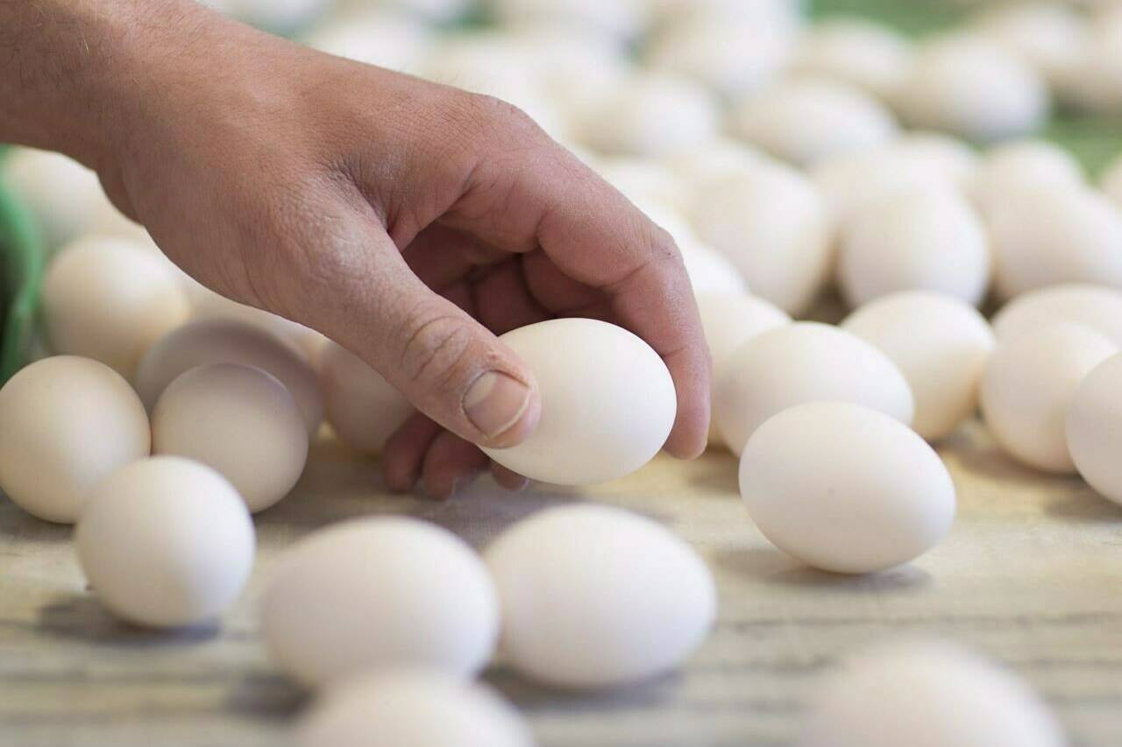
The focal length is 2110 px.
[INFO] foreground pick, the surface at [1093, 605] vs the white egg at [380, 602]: the white egg at [380, 602]
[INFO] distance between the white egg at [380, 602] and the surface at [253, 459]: 0.135 m
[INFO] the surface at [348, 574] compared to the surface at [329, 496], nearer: the surface at [348, 574]
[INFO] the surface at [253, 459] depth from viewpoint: 0.630 m
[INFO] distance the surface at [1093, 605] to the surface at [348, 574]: 0.219 m
